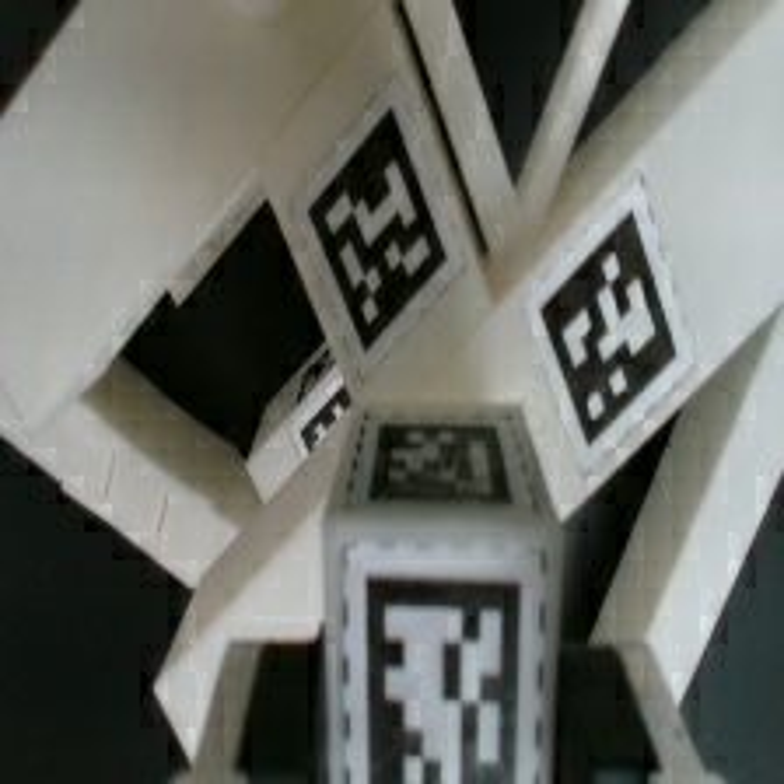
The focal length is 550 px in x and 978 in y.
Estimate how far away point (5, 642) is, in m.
0.244
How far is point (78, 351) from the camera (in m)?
0.113
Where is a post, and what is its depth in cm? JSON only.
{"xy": [439, 579], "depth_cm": 7.0}
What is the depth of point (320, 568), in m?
0.126
